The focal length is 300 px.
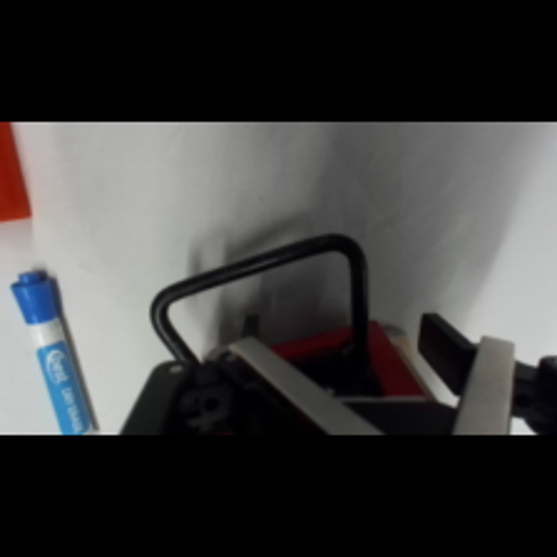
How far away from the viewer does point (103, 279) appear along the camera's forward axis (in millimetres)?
185

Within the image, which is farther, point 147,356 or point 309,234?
point 147,356

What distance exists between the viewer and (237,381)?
98 mm

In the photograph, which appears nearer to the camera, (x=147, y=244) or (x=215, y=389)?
(x=215, y=389)

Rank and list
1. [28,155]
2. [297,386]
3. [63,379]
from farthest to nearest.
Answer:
[63,379] > [28,155] > [297,386]

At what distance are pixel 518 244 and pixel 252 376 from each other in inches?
7.11

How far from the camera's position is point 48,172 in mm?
166

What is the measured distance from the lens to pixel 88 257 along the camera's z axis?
0.180 m

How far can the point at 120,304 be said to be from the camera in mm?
189

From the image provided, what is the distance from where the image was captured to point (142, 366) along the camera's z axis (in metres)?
0.203

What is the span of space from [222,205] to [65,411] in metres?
0.169

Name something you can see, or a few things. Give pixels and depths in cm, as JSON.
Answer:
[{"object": "blue-capped marker", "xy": [53, 354], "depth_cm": 18.5}, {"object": "drawer", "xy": [336, 361], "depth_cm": 15.9}]

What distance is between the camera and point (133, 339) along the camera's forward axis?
0.196 m

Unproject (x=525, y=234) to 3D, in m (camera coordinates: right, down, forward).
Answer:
(0.146, -0.028, 0.178)

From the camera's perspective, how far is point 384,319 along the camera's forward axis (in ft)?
0.635

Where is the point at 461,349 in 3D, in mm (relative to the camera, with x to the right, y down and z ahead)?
(68, 25, 113)

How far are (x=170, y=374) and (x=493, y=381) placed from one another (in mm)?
98

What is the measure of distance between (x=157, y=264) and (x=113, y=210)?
0.039 m
